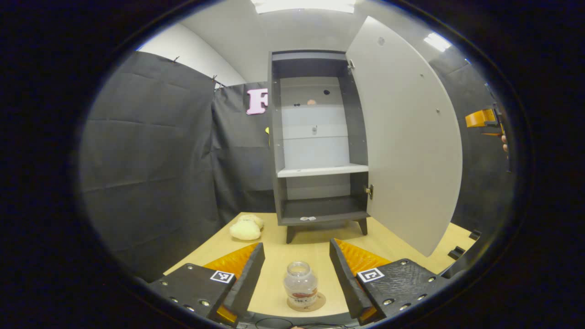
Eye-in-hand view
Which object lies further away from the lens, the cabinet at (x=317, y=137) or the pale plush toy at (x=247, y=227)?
The cabinet.
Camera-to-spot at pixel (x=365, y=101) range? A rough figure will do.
0.47 m.
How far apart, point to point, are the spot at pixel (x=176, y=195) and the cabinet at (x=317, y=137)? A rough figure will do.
1.05 m.
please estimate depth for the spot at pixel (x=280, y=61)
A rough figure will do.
0.52 m.
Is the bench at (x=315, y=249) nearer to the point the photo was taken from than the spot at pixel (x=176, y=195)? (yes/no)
Yes.
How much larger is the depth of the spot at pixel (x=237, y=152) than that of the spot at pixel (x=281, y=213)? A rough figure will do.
0.67 m.
